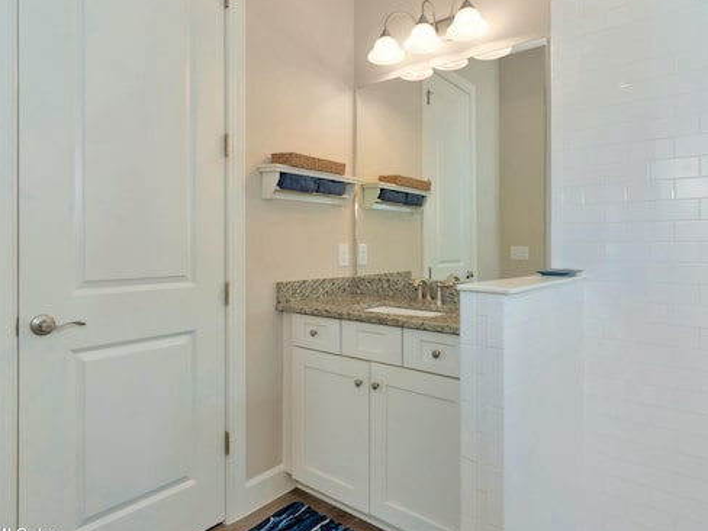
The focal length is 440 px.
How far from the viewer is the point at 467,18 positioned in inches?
76.1

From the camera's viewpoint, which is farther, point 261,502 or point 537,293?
point 261,502

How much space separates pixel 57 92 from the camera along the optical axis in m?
1.43

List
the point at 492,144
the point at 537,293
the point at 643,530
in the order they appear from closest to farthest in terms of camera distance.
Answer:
1. the point at 537,293
2. the point at 643,530
3. the point at 492,144

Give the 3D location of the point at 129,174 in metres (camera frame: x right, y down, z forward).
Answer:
(-0.80, -0.33, 1.60)

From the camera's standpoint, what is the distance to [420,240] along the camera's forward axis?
232 centimetres

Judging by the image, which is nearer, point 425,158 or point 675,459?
point 675,459

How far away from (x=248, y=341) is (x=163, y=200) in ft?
2.33

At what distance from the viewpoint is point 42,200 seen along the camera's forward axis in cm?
141

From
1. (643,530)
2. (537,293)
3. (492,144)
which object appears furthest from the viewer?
(492,144)

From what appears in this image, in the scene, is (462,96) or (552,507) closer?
(552,507)

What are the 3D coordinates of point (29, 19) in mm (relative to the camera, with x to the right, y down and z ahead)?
(-990, -753, 1365)

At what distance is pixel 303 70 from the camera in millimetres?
2242

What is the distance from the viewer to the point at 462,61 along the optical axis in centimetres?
209

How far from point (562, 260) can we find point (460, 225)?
22.2 inches

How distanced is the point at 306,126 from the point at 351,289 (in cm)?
90

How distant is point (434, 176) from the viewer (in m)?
2.27

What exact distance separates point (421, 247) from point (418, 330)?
2.45 ft

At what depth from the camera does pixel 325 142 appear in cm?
236

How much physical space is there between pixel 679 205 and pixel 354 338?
1275mm

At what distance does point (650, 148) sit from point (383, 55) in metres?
1.33

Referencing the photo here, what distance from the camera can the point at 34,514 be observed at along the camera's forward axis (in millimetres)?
1415

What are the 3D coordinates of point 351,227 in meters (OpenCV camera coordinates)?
(-0.01, -0.22, 2.48)
